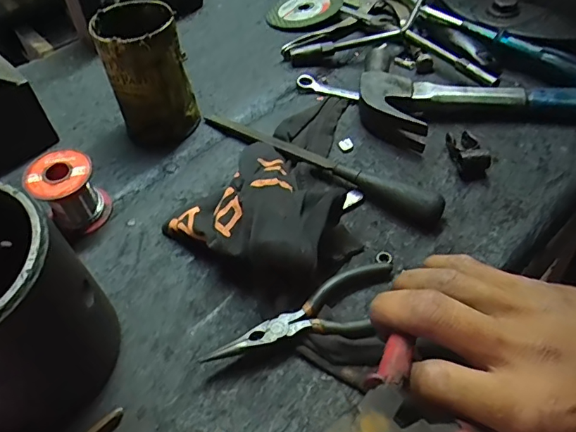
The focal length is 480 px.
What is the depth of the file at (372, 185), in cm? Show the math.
Edges: (206, 122), (445, 206)
Actual size ~ 23.2 cm
Apparent size = sqrt((445 - 206)**2 + (206 - 122)**2) = 253 px
Distance = focal length * actual size / apparent size = 480 * 23.2 / 253 = 44.0 cm
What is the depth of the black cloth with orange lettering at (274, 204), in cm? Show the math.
Edges: (163, 226), (362, 248)
Actual size ~ 16.1 cm
Apparent size = sqrt((362 - 163)**2 + (248 - 226)**2) = 200 px
Distance = focal length * actual size / apparent size = 480 * 16.1 / 200 = 38.6 cm
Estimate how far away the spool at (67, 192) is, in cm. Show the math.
Edges: (40, 156), (103, 225)
Actual size ~ 7.9 cm
Apparent size = sqrt((103 - 40)**2 + (225 - 156)**2) = 93 px
Distance = focal length * actual size / apparent size = 480 * 7.9 / 93 = 40.8 cm
